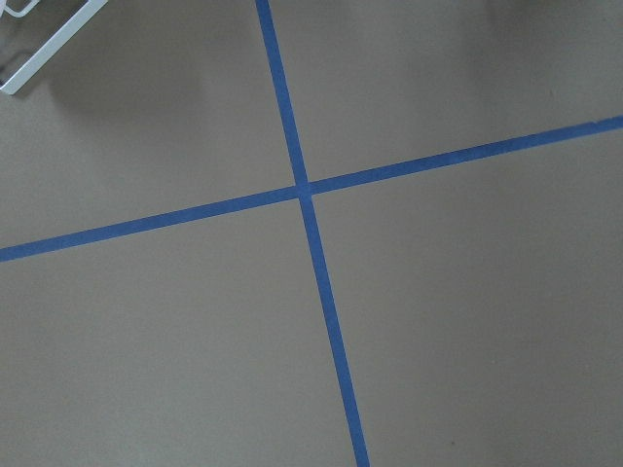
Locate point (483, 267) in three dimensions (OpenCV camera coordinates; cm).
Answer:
(13.4, 2.4, 35.5)

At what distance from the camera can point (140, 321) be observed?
1.164ft

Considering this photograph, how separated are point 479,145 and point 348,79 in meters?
0.114

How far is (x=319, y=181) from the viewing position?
0.353 meters

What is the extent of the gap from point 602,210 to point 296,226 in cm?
24.0

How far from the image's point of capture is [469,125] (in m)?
0.352

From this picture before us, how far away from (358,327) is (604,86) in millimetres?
269

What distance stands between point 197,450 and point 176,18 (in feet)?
1.109

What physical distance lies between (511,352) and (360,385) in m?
0.122

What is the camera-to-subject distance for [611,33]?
1.152ft

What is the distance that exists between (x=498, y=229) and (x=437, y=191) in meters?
0.057

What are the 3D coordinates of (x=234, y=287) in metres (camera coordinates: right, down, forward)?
(-0.061, 0.040, 0.354)

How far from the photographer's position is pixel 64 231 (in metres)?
0.353

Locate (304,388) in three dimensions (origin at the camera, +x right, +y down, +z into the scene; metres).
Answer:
(-0.006, 0.120, 0.356)

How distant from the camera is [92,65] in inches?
13.77

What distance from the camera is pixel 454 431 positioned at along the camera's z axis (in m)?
0.358

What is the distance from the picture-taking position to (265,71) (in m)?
0.351

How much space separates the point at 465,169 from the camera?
1.159 feet
